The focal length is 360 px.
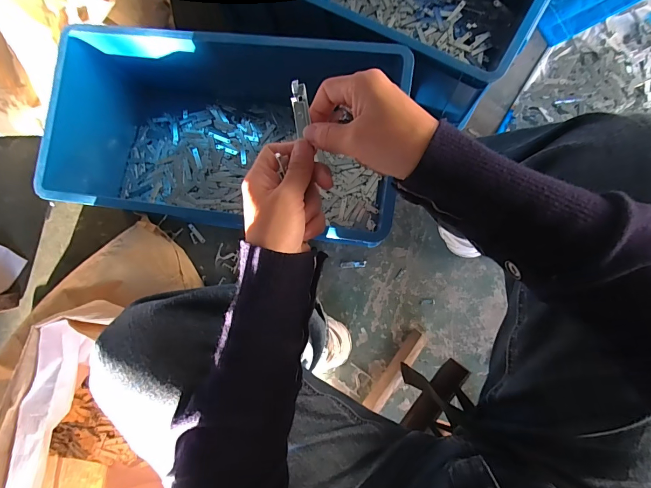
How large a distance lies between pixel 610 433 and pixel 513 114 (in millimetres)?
611

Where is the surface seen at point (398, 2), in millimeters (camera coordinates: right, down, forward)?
(149, -493, 735)

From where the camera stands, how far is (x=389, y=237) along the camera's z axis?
2.403 ft

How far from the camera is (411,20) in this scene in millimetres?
736

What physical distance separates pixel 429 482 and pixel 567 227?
26.5 cm

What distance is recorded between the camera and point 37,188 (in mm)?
601

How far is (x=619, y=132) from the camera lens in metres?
0.257

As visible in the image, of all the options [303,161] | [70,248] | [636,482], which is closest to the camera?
[303,161]

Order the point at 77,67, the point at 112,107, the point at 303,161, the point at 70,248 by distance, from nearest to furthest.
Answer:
the point at 303,161, the point at 77,67, the point at 112,107, the point at 70,248

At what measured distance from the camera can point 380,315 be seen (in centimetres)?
72.7

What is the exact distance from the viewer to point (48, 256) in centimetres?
83.1

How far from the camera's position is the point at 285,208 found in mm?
245

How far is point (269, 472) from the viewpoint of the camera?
0.838 feet

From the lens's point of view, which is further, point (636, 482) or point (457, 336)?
point (457, 336)

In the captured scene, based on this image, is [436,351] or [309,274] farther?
[436,351]

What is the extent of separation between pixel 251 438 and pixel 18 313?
877mm

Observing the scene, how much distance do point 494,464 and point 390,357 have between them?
1.291ft

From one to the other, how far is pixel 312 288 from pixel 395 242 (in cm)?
48.0

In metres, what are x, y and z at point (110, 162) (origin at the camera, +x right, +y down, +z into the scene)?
(-0.457, -0.173, 0.767)

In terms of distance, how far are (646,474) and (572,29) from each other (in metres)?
0.780

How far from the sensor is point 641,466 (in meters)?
0.294

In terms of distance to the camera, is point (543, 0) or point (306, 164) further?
point (543, 0)

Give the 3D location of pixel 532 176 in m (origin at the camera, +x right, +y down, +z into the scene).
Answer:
(0.121, -0.039, 0.211)
